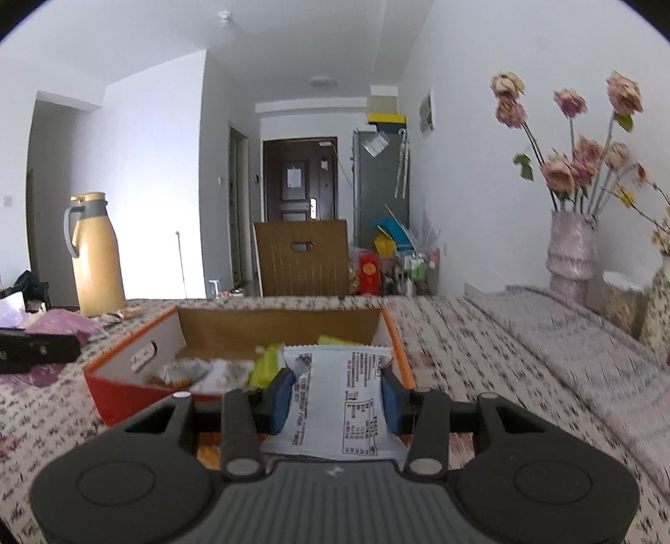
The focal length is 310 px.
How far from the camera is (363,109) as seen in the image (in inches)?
156.34

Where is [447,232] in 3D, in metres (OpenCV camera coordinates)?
(0.708, -0.443, 1.856)

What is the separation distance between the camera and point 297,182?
458.4 cm

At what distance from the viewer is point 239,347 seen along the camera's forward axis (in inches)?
18.29

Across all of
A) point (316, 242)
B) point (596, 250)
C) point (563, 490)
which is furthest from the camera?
point (316, 242)

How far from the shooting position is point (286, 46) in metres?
2.286

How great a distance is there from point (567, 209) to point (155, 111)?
131.52 inches

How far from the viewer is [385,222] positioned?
275.9 centimetres

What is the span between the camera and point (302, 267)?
50.08 inches

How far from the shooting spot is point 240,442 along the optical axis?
0.065 meters

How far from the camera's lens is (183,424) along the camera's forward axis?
0.230 feet

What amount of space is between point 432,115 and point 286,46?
67.63 inches

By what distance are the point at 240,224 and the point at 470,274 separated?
3.206 meters

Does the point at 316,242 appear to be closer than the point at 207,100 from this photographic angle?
Yes

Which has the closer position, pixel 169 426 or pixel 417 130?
pixel 169 426

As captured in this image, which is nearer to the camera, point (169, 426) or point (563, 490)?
point (563, 490)

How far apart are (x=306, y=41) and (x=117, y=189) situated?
240.3 centimetres

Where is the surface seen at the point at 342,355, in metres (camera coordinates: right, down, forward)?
(0.003, 0.024, 0.142)

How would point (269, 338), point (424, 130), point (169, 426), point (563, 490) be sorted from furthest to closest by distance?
point (424, 130)
point (269, 338)
point (169, 426)
point (563, 490)

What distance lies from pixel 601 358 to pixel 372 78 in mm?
3784

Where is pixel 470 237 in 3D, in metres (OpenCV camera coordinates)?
(0.695, -0.333, 1.481)

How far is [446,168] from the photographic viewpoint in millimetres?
1773

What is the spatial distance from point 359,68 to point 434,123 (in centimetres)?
176.8
